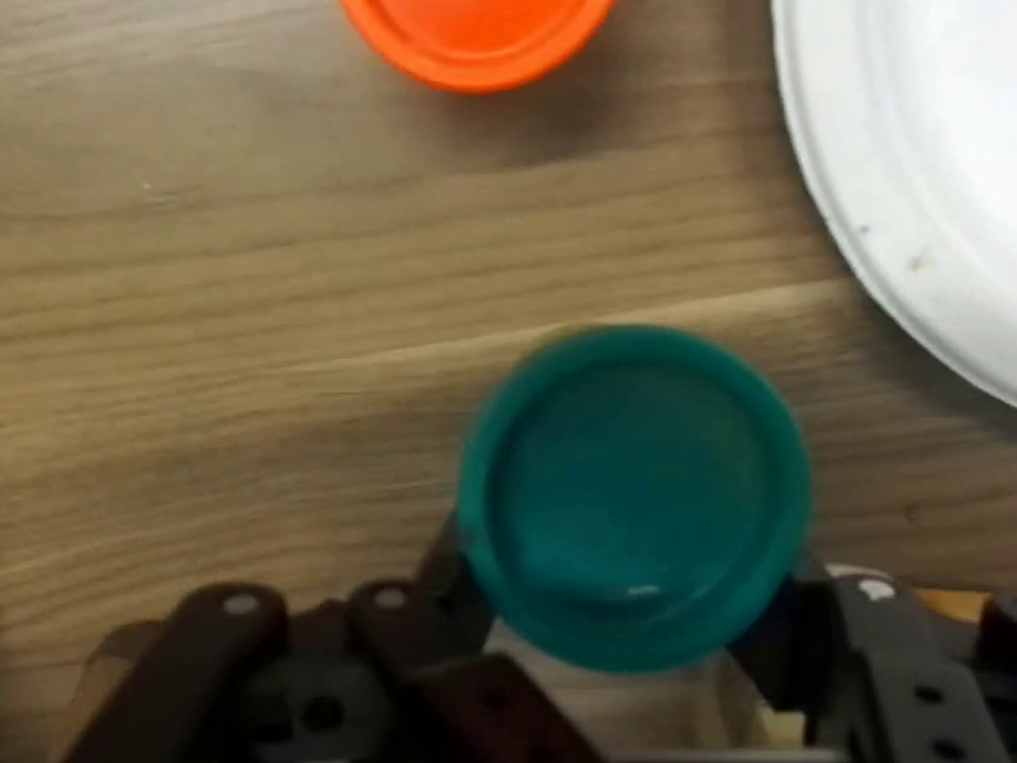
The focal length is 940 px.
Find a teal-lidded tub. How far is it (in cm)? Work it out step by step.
Pixel: (635, 493)
Edge pixels: (457, 499), (810, 499)
Apparent span = 810 - 457 = 353 px
Real span ≈ 5.0 cm
Distance from the camera = focal length × real span / apparent span = 940 × 5.0 / 353 = 13.3 cm
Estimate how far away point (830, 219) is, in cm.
19.6
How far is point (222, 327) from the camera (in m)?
0.241
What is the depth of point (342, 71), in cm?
21.6
